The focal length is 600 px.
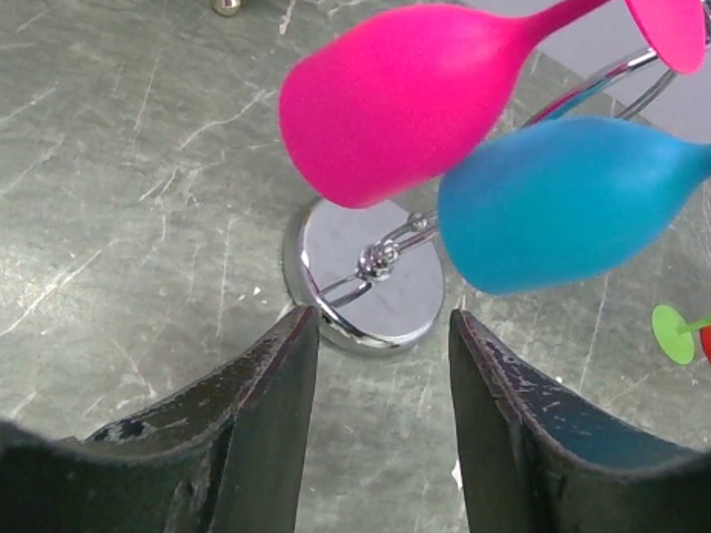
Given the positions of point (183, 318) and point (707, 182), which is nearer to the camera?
point (183, 318)

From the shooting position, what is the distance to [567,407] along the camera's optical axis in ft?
0.294

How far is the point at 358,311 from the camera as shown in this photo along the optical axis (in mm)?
465

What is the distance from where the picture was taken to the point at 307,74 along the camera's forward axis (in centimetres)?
28.0

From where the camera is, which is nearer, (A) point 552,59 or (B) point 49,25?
(B) point 49,25

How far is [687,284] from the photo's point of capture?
2.491ft

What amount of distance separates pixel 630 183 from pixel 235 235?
304 millimetres

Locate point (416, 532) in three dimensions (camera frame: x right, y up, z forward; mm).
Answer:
(45, -192, 437)

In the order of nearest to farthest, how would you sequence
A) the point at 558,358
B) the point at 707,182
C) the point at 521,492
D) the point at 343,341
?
the point at 521,492, the point at 343,341, the point at 558,358, the point at 707,182

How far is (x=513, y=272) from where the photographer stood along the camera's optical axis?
0.923ft

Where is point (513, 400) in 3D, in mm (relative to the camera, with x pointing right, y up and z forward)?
(25, -21, 93)

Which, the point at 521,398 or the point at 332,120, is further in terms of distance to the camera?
the point at 332,120

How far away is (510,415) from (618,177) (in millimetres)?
179

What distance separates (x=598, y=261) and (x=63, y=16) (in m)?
0.434

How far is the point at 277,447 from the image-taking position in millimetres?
105

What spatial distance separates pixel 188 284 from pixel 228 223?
6.1 centimetres

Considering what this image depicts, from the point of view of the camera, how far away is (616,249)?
25.0cm

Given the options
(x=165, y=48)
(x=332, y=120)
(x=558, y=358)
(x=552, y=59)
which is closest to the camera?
(x=332, y=120)

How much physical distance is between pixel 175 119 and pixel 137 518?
46.2cm

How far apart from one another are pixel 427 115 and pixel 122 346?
0.255 meters

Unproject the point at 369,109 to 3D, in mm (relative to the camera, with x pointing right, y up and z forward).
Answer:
(6, 66, 252)

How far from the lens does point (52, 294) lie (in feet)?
1.253

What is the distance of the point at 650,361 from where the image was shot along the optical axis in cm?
65.3
